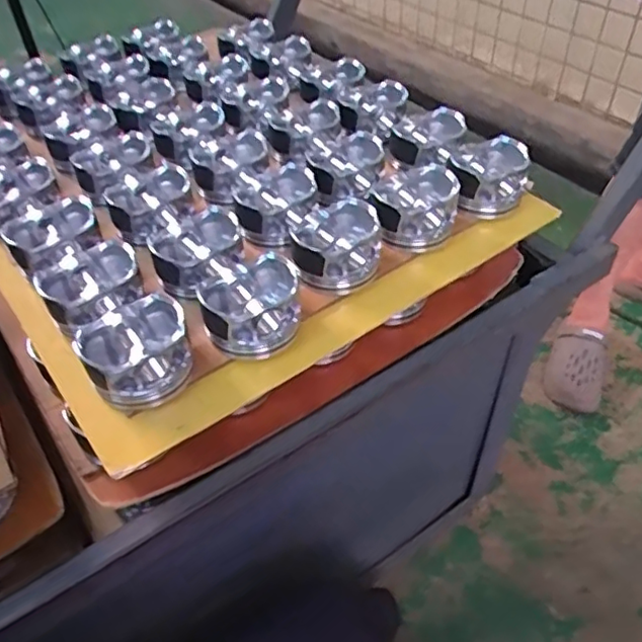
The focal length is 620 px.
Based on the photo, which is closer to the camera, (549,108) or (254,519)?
(254,519)

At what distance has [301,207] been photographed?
1.929 feet

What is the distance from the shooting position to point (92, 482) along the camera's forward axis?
0.50 m

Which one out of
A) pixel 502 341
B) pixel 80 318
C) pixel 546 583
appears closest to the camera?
pixel 80 318

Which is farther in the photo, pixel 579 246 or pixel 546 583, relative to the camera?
pixel 546 583

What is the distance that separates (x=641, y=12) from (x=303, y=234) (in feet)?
5.67

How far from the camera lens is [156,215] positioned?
0.60 metres

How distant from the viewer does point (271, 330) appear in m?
0.50

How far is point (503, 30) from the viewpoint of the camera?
2137 millimetres

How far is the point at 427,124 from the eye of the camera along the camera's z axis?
684 mm

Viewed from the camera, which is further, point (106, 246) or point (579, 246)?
point (579, 246)

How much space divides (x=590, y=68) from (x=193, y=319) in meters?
1.93

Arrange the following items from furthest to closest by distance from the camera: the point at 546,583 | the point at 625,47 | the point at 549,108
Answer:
1. the point at 549,108
2. the point at 625,47
3. the point at 546,583

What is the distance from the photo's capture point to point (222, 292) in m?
0.51

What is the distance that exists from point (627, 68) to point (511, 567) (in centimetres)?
155.1

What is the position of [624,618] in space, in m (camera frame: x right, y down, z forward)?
(0.506, 0.496, 1.037)

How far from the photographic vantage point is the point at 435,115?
68.0cm

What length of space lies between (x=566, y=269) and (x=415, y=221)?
193mm

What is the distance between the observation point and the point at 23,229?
1.883 ft

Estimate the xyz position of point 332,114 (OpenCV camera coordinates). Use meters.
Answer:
(0.013, -0.230, 0.694)

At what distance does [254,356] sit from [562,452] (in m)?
0.97

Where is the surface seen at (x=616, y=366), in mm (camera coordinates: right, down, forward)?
(667, 102, 1404)

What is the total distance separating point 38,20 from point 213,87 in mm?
1924
